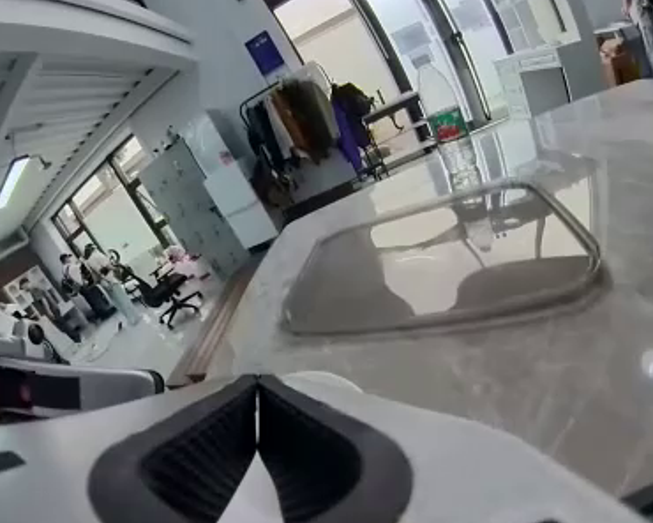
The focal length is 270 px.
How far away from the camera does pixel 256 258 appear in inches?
119.48

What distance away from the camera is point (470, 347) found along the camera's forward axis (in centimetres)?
22.1

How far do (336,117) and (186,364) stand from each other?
108.88 inches

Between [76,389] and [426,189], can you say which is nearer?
[76,389]

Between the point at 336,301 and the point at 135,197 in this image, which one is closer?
the point at 336,301

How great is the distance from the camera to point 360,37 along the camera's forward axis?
2597mm

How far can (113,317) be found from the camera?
11.442ft

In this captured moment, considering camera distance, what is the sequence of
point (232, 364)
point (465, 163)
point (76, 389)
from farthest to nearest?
point (465, 163) → point (232, 364) → point (76, 389)

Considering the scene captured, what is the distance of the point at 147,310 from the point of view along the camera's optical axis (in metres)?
3.42

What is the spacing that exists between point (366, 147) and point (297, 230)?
2.49 meters

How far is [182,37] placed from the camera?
215.5cm

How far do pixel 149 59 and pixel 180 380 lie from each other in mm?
3041

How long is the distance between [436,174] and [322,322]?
0.42 metres

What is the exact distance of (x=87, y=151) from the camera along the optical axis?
273.4cm

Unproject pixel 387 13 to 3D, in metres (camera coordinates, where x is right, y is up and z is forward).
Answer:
(0.897, 2.864, 2.458)

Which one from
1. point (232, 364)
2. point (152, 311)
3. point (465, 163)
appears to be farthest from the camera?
point (152, 311)

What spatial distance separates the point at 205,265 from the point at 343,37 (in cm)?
335.5

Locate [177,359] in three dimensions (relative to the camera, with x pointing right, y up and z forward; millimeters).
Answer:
(-1347, -955, 2150)

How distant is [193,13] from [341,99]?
210.3 cm

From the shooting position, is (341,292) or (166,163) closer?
(341,292)

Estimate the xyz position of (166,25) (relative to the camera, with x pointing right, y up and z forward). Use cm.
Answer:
(-151.9, 248.7, 181.1)

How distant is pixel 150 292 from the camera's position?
251.9 centimetres

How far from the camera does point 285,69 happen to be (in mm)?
2499
